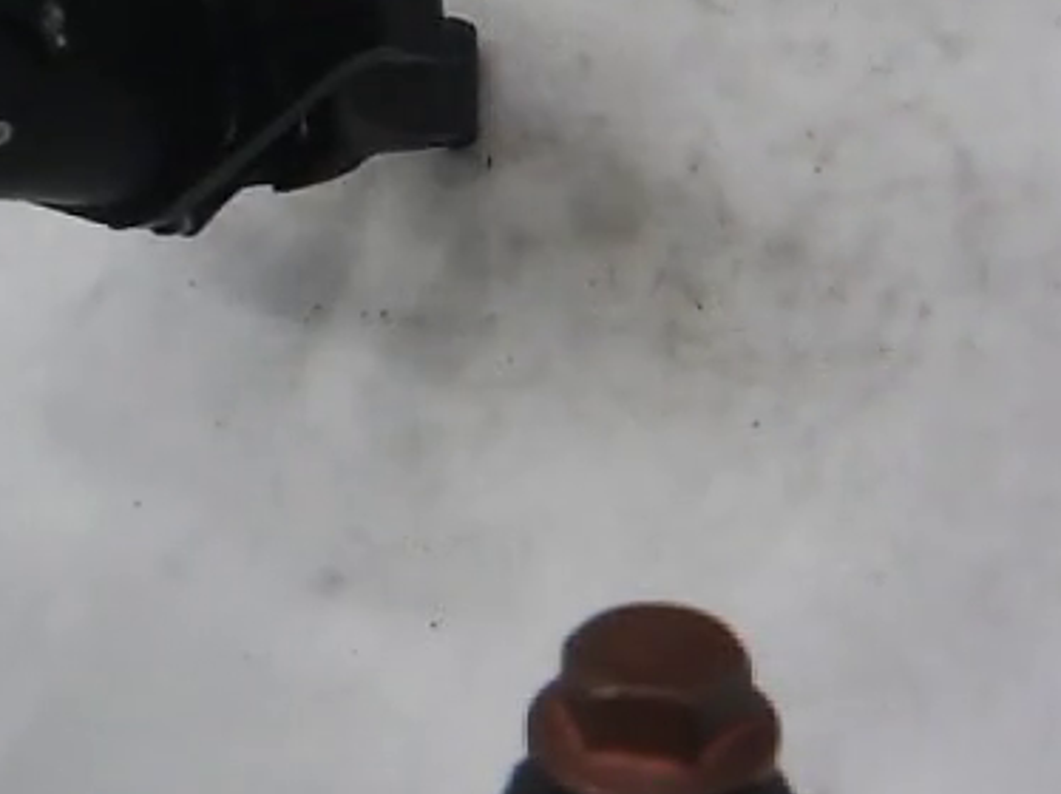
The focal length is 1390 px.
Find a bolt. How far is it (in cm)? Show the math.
Position in the image: (656, 718)
Edge pixels: (534, 704), (770, 704)
Apparent size = 770 - 534 = 236 px
Real size ≈ 1.8 cm
Distance from the camera = focal length × real size / apparent size = 1390 × 1.8 / 236 = 10.6 cm
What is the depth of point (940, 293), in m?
0.390
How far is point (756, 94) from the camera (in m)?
0.407
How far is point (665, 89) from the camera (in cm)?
41.2
